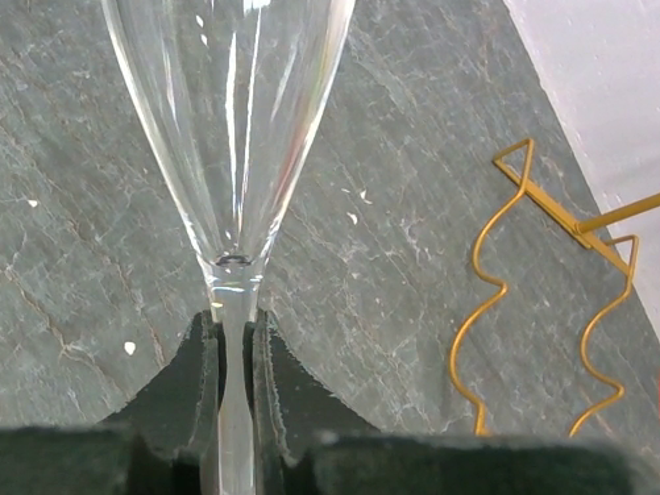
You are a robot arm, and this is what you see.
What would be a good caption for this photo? A dark gripper holds a clear glass object by its narrow part above a grey veined surface, near a wavy yellow wire rack.
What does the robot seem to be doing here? Gripping a clear glass item
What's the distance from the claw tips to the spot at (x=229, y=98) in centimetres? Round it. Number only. 6
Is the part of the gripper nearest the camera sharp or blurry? Blurry
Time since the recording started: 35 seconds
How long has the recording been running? The recording has been running for 35 seconds.
